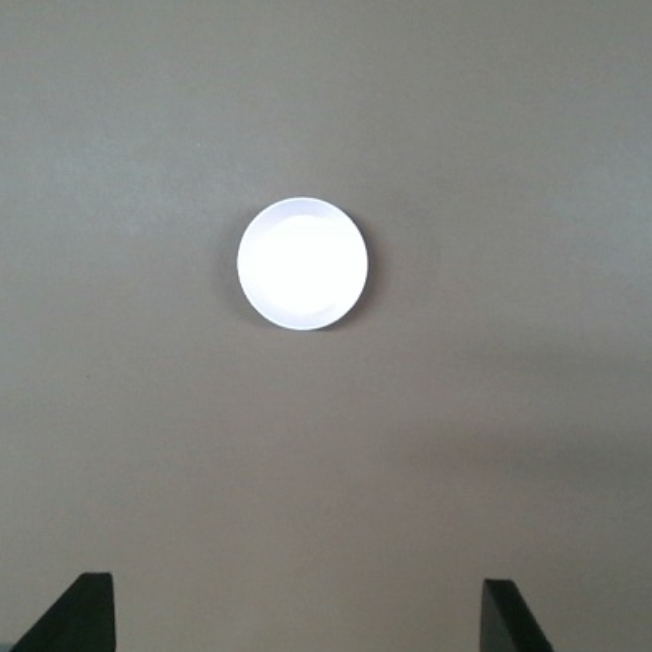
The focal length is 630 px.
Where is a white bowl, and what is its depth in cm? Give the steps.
Location: (303, 261)
Opposite edges: (237, 264), (369, 264)
Size in the image = 369 - 237 = 132 px
Actual size ≈ 12.5 cm
Distance from the camera = focal length * actual size / size in the image = 630 * 12.5 / 132 = 59.7 cm
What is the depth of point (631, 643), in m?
0.674
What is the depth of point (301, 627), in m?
0.686
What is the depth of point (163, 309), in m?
0.629
